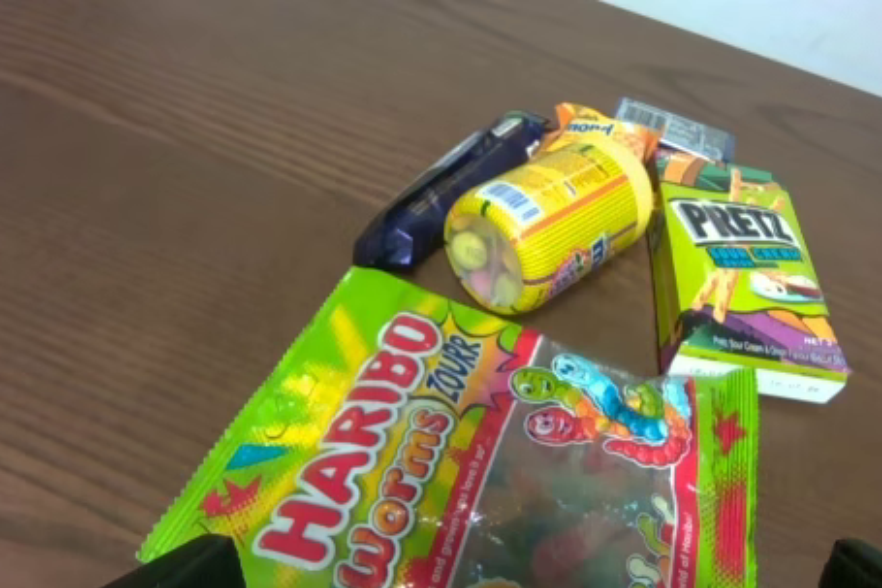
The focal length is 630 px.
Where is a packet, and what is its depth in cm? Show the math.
Location: (475, 495)
Endpoints: (234, 421), (754, 563)
Size in pixels = sqrt((754 - 234)^2 + (563 - 421)^2) = 539 px
Actual size ≈ 18.5 cm
Distance from the camera = focal length * actual size / size in pixels = 630 * 18.5 / 539 = 21.6 cm
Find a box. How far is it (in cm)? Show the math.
Location: (739, 292)
Endpoints: (655, 287), (813, 271)
Size in pixels = sqrt((813 - 655)^2 + (287 - 271)^2) = 159 px
Actual size ≈ 7.7 cm
Distance from the camera = focal length * actual size / size in pixels = 630 * 7.7 / 159 = 30.5 cm
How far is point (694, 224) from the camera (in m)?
0.312
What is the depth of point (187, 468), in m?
0.215
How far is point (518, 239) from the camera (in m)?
0.249
